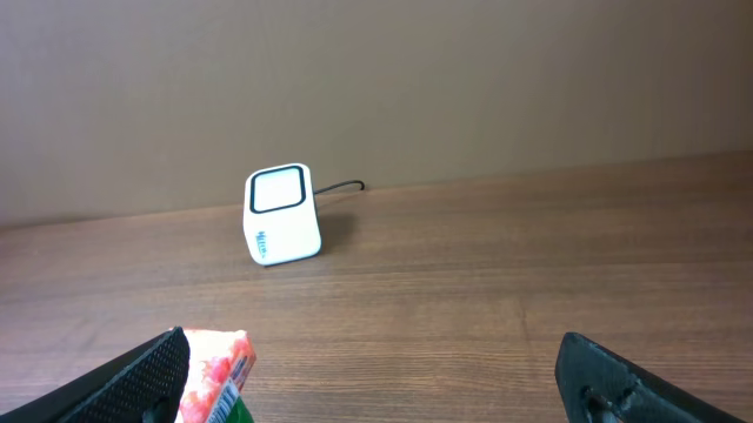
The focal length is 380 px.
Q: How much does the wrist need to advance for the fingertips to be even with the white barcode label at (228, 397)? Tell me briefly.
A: 6 cm in the pointing direction.
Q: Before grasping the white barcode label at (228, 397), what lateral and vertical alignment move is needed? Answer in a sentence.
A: Shift 7 cm to the left and 10 cm down.
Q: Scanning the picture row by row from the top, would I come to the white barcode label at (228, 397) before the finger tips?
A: No.
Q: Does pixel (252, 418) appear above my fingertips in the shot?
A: No.
